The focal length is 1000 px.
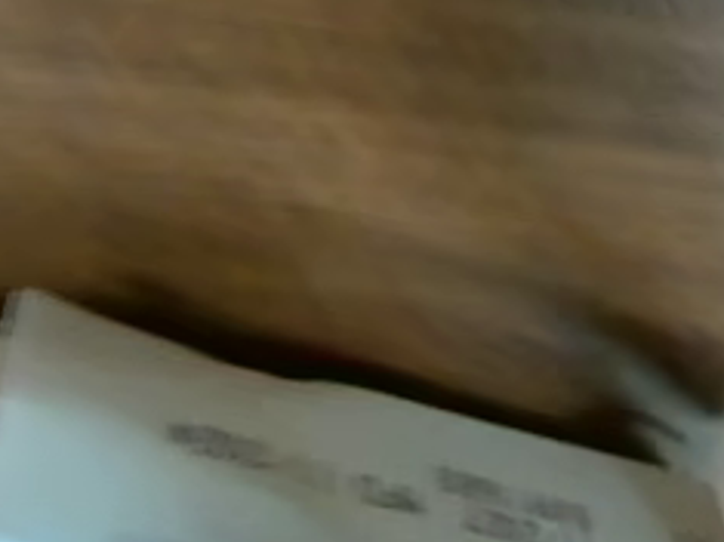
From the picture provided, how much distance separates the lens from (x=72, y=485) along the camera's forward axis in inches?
2.82

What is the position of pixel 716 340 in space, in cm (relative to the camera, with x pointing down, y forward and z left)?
(0.6, 9.6, -3.3)

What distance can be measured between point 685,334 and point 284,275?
0.038m

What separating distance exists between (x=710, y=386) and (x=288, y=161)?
0.163 feet

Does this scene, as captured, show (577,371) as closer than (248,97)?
No

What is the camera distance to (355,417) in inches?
3.44

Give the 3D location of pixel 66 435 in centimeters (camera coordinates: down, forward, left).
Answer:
(1.2, 7.4, 2.1)

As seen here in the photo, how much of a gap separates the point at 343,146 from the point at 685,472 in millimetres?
56

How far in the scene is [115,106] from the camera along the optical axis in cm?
7.2

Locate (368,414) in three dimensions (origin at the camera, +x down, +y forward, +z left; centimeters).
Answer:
(1.2, 8.8, -0.1)

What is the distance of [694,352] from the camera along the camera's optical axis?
0.315ft

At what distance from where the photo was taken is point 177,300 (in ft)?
0.276

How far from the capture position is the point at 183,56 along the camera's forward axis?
0.070m

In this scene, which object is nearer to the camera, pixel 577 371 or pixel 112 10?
pixel 112 10

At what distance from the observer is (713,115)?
7.9cm

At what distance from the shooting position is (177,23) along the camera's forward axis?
0.069 m

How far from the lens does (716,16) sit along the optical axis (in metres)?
0.074
